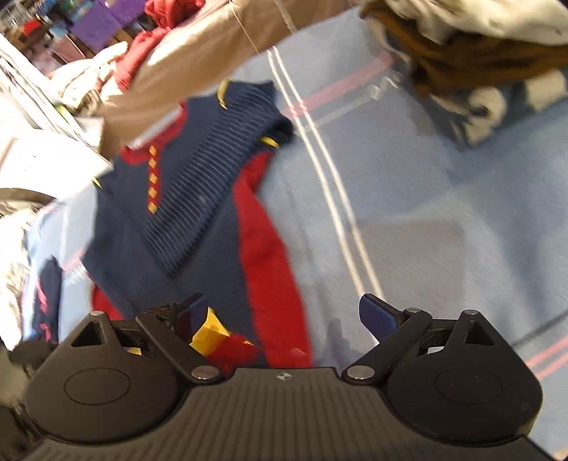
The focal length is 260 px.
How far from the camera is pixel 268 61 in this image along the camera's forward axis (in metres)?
0.361

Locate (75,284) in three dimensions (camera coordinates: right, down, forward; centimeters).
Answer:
(-40.8, 10.1, 40.3)

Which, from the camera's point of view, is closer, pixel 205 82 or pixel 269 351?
pixel 269 351

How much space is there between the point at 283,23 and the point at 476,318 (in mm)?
1217

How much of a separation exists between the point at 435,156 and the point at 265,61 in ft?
1.036

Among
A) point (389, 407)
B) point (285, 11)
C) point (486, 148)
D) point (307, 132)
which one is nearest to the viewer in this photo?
point (389, 407)

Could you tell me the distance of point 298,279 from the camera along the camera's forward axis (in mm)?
228

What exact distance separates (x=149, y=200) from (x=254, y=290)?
0.221 meters

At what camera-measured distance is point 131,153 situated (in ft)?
1.363

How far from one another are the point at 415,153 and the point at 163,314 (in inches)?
9.29

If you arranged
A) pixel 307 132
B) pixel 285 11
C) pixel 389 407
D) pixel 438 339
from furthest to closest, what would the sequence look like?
pixel 285 11
pixel 307 132
pixel 438 339
pixel 389 407

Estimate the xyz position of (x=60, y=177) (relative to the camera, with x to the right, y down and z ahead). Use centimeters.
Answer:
(-88.6, -22.8, 77.2)

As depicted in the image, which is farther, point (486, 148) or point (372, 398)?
point (486, 148)

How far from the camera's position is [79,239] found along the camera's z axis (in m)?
0.441

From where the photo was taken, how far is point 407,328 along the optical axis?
0.246 feet

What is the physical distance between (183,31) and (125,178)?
2.838ft

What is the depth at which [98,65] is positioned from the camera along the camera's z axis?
89.2 centimetres

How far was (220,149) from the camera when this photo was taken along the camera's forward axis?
305mm

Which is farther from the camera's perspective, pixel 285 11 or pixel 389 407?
pixel 285 11

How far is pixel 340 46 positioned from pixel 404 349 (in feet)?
1.243

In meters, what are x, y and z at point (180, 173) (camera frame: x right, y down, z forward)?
(-0.132, -0.081, 0.328)

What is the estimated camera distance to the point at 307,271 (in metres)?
0.227

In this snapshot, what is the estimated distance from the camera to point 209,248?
270 mm
